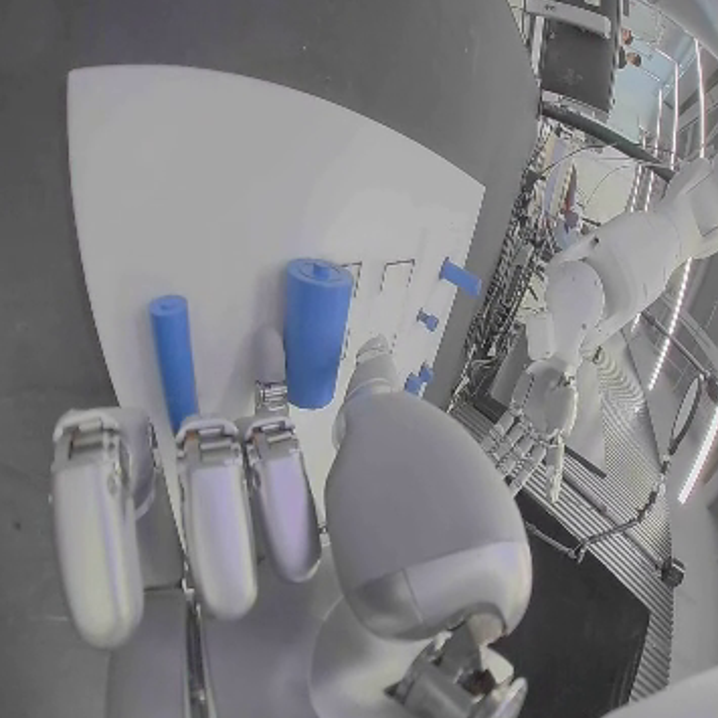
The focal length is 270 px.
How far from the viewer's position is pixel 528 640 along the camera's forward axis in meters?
0.670

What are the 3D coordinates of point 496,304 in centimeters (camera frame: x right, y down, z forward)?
(35.0, -11.4, 64.7)

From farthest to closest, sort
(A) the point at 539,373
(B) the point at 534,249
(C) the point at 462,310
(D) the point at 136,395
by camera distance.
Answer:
(B) the point at 534,249 → (C) the point at 462,310 → (A) the point at 539,373 → (D) the point at 136,395

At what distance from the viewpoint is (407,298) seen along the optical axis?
0.242 metres

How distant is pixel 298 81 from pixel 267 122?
2.2cm

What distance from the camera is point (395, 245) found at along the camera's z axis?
0.196 m

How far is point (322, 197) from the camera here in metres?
0.128

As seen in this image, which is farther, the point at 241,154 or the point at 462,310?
the point at 462,310

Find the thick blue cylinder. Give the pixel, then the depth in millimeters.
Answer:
(316, 328), 120 millimeters

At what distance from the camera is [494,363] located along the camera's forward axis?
778 mm

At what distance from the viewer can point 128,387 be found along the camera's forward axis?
84 mm

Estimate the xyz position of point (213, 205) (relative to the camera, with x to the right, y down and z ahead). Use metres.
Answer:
(-0.054, -0.047, 0.088)

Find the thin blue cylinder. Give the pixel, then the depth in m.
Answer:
(170,356), 0.082 m

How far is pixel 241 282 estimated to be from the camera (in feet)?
0.366

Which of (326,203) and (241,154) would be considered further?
(326,203)

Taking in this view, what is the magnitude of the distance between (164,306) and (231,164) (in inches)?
1.93

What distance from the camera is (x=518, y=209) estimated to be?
54.5 centimetres

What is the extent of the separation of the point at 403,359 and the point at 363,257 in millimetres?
138

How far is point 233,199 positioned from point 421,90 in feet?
0.488
